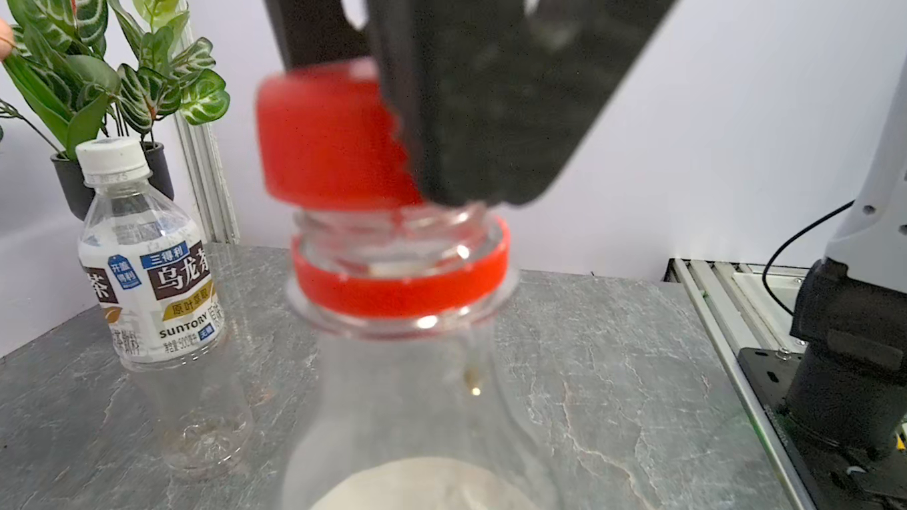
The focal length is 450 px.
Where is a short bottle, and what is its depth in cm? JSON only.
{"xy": [143, 259], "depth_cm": 24.9}
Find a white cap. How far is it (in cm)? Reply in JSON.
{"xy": [112, 159], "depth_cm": 23.8}
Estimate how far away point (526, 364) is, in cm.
42.4
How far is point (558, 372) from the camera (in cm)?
41.2
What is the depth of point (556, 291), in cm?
55.1
